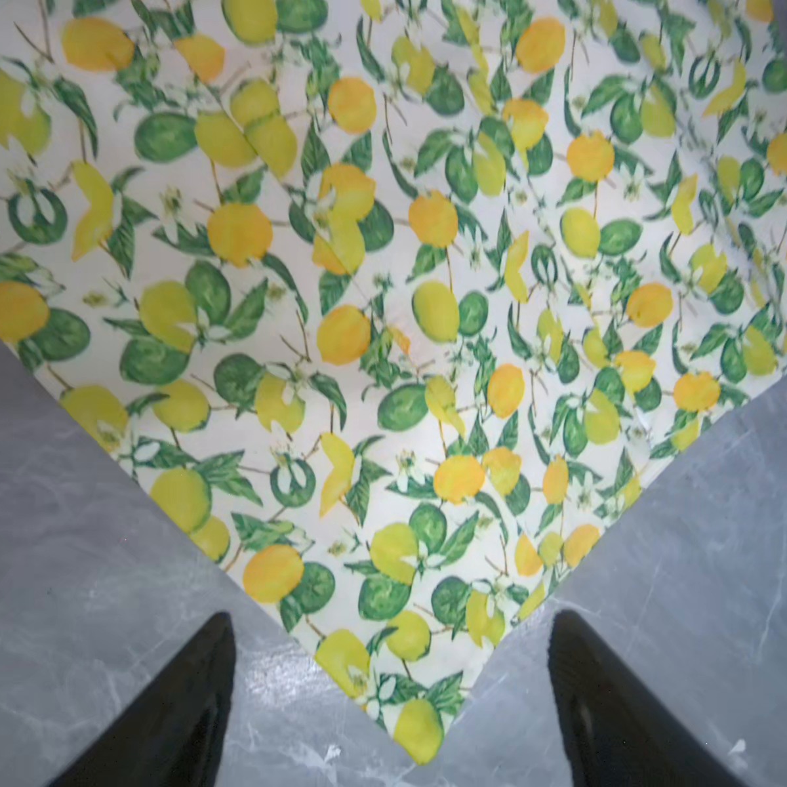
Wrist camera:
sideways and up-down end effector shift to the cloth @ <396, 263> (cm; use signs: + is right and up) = 0.2, 4.8
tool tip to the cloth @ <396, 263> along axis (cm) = 12.4
